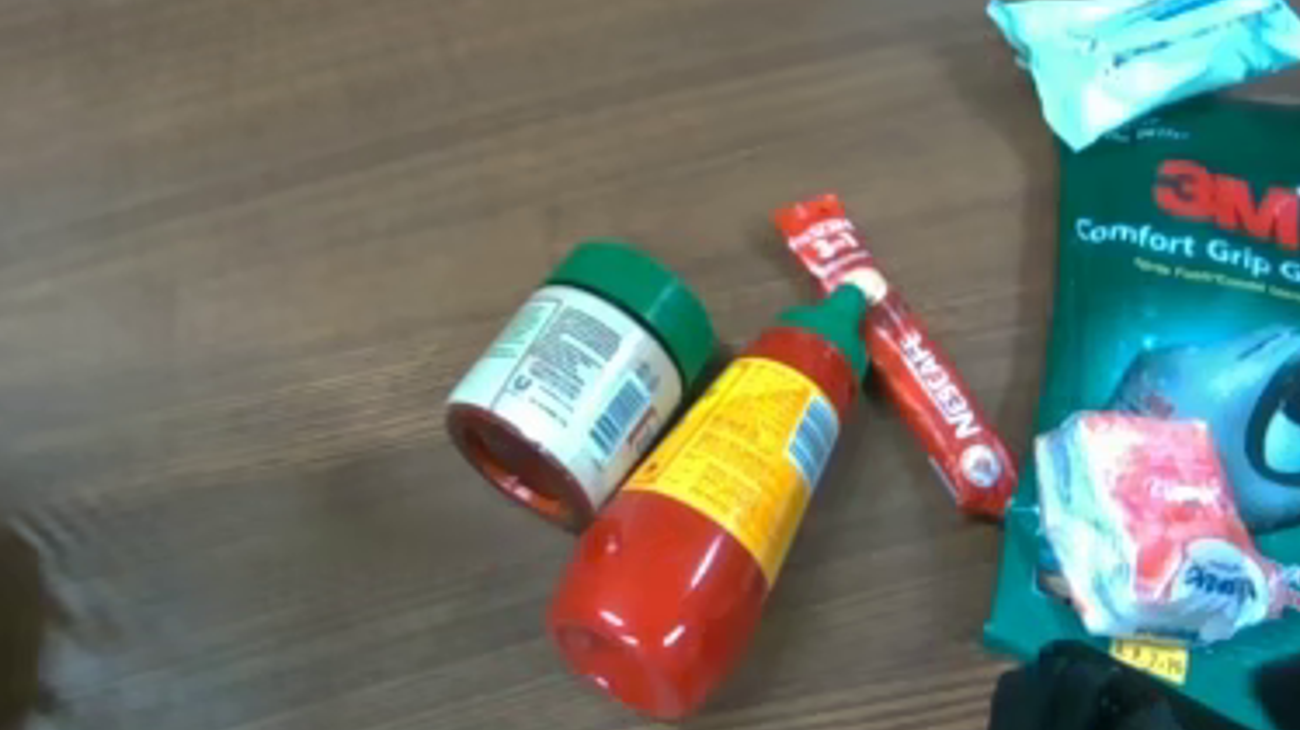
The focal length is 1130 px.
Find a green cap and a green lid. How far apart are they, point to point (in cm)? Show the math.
Green cap: at (825, 318), depth: about 41.8 cm
Green lid: at (610, 269), depth: about 39.8 cm
Gap in the image plane: about 8.4 cm
Depth gap = 41.8 - 39.8 = 2.0 cm
Total distance = sqrt(gap in the image plane^2 + depth gap^2) = sqrt(8.4^2 + 2.0^2) = 8.6 cm
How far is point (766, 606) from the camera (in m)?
0.40
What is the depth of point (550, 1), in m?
0.56
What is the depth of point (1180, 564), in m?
0.34
